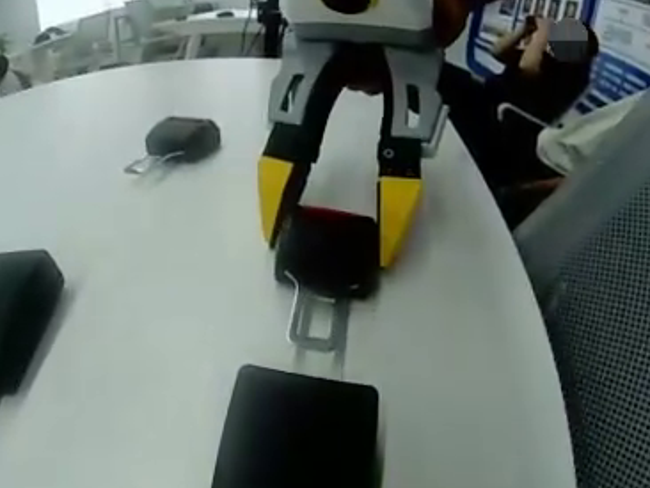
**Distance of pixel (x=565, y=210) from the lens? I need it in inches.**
9.3 in

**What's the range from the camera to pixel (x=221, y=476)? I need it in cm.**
8.9 cm

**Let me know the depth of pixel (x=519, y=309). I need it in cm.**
20.3 cm

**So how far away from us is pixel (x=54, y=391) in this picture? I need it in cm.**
12.4 cm

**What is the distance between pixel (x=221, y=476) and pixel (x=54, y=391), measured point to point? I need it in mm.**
97 mm

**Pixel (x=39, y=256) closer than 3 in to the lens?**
nope

